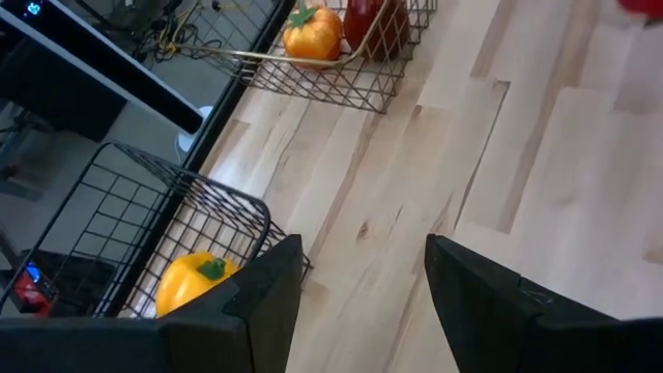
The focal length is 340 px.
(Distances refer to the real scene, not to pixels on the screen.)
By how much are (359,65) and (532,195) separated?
0.852 ft

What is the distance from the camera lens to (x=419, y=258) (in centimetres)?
31.3

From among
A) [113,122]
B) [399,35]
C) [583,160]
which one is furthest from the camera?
[113,122]

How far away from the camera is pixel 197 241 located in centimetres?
43.7

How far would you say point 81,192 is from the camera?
2.179 meters

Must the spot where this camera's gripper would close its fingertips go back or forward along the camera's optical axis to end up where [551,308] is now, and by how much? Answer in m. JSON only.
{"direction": "back", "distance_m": 0.049}

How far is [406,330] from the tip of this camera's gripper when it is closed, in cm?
21.9

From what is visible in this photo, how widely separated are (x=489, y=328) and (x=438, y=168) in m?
0.283

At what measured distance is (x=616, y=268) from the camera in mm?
250

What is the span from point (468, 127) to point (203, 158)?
1.186 ft

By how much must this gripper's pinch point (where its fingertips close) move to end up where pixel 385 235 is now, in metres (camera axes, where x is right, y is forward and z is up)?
(0.041, 0.225, -0.027)

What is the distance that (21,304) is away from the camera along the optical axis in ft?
4.221

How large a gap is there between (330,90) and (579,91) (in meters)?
0.270

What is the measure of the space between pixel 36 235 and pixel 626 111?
296.9cm

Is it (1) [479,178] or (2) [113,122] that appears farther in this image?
(2) [113,122]

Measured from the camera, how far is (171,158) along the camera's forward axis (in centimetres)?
190.8

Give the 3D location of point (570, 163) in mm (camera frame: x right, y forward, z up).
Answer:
(206, 290, 23)

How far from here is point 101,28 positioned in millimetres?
2698

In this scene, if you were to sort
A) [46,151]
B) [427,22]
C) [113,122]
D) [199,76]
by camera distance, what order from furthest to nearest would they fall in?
[46,151]
[113,122]
[199,76]
[427,22]

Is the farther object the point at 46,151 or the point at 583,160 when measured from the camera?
the point at 46,151

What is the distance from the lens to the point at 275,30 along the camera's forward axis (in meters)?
0.532

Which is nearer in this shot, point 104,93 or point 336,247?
point 336,247

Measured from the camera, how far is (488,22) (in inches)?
14.95

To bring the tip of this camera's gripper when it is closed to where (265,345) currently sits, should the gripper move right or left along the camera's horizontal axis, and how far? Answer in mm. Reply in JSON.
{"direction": "left", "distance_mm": 24}

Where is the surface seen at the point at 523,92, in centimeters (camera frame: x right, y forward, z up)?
(18.8, 33.1, 9.6)

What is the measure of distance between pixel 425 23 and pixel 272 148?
249 millimetres

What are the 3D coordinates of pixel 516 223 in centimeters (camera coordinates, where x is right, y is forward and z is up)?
(15.8, 29.0, -2.9)
